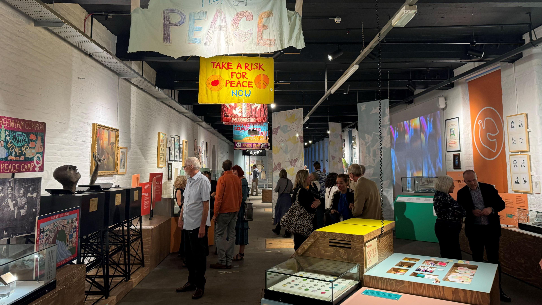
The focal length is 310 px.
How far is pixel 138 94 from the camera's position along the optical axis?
6.94 m

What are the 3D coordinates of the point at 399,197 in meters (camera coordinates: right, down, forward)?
(3.22, 1.13, 7.71)

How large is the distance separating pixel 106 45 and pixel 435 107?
27.5ft

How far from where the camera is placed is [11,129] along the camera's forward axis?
3.28 metres

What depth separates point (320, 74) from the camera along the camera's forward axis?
868 cm

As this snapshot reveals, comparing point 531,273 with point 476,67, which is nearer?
point 531,273

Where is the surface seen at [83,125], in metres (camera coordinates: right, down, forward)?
(-2.88, -0.42, 4.73)

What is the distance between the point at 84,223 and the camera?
10.6ft

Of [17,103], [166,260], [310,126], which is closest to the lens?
[17,103]

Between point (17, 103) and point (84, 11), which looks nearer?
point (17, 103)

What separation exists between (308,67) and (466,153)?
4519 mm

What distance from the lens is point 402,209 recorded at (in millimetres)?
7488

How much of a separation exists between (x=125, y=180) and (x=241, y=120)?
3286 mm

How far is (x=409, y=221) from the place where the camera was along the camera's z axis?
291 inches

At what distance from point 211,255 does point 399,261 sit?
4.20m

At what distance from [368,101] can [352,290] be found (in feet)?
27.3

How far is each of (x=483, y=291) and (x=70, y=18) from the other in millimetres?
5544

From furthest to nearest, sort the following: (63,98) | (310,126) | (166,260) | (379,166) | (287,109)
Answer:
(310,126) > (287,109) > (379,166) > (166,260) > (63,98)

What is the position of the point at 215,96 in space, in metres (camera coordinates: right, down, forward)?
(-0.90, -0.92, 5.02)

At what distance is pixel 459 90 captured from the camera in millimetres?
7812

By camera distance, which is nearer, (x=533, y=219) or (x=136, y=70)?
(x=533, y=219)

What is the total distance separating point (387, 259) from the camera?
276cm

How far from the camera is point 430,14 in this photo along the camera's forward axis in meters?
5.38
